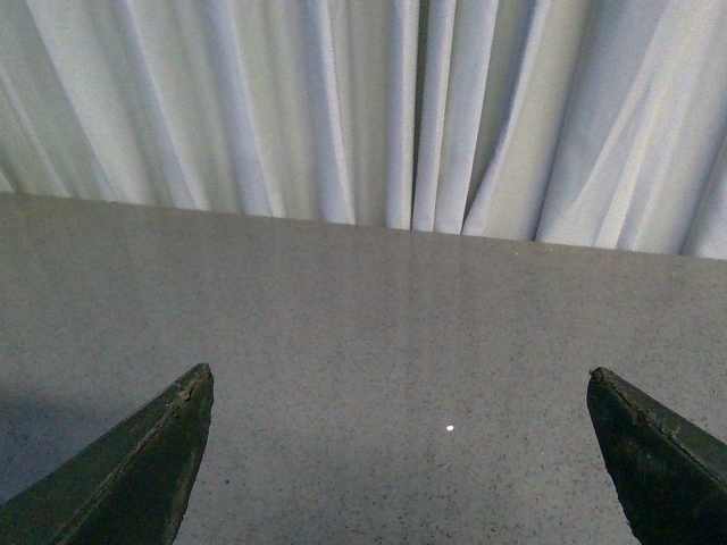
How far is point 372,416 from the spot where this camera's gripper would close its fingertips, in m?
0.30

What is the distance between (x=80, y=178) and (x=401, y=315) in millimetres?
665

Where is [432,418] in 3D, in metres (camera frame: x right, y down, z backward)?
(0.058, 0.119, -0.382)

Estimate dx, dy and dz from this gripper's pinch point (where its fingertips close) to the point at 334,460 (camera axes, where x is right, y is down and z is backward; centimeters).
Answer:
(-3.1, 12.0, -25.0)

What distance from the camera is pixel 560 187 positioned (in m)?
0.58

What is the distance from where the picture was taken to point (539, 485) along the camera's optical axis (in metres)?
0.33

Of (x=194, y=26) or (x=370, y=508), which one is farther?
(x=194, y=26)

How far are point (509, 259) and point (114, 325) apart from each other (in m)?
0.49

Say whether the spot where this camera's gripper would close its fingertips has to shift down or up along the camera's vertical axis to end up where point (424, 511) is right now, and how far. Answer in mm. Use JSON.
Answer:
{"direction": "down", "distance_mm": 141}

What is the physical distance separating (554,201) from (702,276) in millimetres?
200

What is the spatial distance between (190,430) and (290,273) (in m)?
0.51

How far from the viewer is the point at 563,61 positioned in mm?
511

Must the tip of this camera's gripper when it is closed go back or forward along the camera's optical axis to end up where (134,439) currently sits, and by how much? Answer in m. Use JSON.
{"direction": "back", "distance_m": 0.027}

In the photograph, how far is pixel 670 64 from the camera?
18.15 inches

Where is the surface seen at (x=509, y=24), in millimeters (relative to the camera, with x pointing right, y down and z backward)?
(162, -283, -499)

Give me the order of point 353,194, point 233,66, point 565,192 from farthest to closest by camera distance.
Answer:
point 353,194
point 233,66
point 565,192

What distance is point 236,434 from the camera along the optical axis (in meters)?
0.37

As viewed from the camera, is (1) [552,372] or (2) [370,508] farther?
(1) [552,372]

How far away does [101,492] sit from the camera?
63 mm

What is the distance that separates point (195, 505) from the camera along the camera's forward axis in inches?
12.65

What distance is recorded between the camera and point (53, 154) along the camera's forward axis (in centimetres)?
78.9

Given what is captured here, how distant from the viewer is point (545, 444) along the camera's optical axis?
35.6 centimetres

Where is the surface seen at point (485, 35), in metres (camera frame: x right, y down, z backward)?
(0.135, -0.269, -0.498)

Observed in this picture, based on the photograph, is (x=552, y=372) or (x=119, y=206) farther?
(x=119, y=206)

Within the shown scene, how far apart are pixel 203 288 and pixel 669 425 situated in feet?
1.79

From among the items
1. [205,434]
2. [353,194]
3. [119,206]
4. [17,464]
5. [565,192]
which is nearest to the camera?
[205,434]

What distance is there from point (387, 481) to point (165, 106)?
61.6cm
